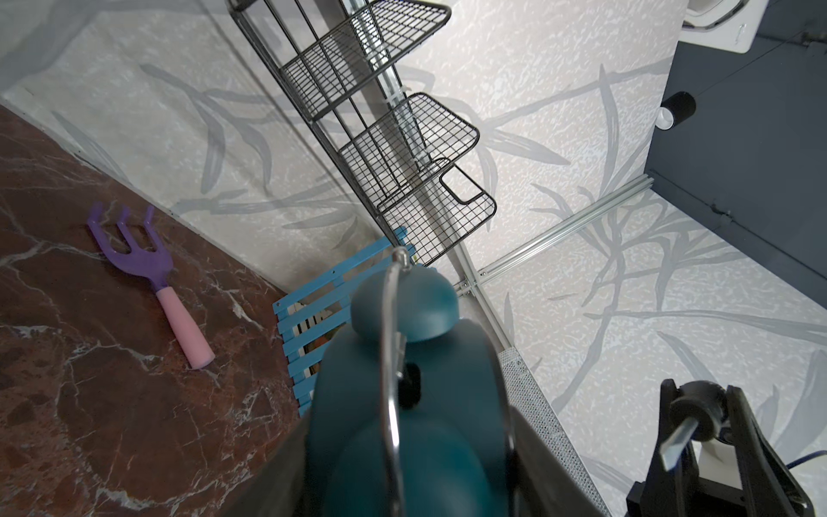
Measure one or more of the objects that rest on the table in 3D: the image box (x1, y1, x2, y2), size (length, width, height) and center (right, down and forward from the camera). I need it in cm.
purple garden hand rake: [87, 202, 215, 369], [22.4, 4.0, 2.1], [-32.0, 2.8, 36.2] cm

